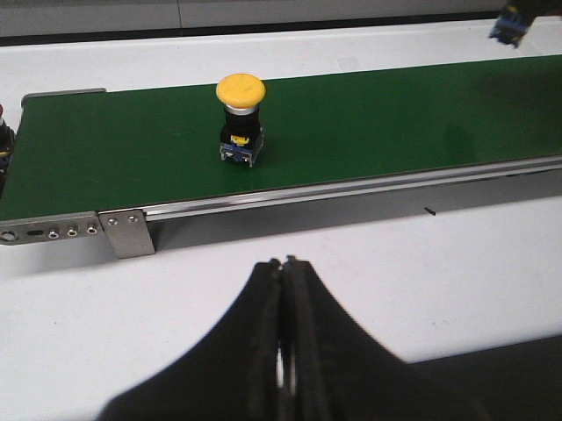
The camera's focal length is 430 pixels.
Q: Along the viewing direction, how far away is point x=166, y=82 (cm)? No need to be exact. Answer in a sentence.
A: It's 56 cm away.
Q: For point x=336, y=100 and point x=198, y=63, whose distance to the camera is larger? Answer in a sentence.
A: My answer is point x=198, y=63.
Q: Does point x=57, y=332 lie farther from the camera than point x=505, y=107? Write 1 for yes and 0 for no.
A: 0
Q: How far is point x=505, y=107 from point x=99, y=69 (cm)? No need to be exact. Answer in a sentence.
A: My estimate is 48 cm.
Q: Does the camera see point x=99, y=69 at a greater distance than point x=282, y=270? Write 1 for yes and 0 for no.
A: 1
Q: What's the straight distance from point x=198, y=63 over to point x=336, y=100 (cm)? No need to be exact. Answer in a sentence.
A: That's roughly 23 cm.
Q: If I drew a straight line from point x=166, y=82 to point x=282, y=270, how long would it be (cm)? No need to be exact. Tell me briefly.
A: Roughly 49 cm in a straight line.
